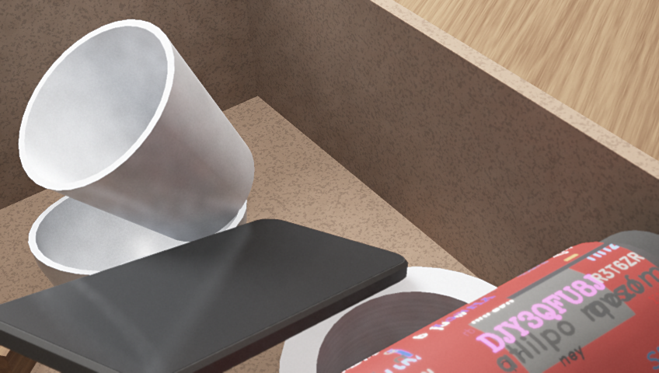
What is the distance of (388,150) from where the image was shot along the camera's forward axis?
0.496m

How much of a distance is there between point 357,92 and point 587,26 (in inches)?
8.78

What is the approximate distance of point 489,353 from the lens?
0.279m

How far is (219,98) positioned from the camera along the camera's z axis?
58.7cm

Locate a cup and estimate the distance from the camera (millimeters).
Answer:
[109, 116], 460 millimeters

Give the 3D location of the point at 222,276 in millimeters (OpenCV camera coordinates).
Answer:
(-40, 33, 367)

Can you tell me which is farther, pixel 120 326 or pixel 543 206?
pixel 543 206

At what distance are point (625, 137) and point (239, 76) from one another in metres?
0.225

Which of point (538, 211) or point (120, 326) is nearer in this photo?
point (120, 326)

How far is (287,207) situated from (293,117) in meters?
0.073

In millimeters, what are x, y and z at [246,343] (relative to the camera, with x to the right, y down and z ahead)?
(-26, 50, 315)

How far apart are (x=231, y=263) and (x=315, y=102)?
0.179 m

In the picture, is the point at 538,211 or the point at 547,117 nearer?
the point at 547,117

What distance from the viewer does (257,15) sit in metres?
0.557

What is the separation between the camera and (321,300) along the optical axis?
353 millimetres

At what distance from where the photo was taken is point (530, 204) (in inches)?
16.30

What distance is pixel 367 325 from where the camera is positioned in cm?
41.1

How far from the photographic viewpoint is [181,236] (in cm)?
45.3
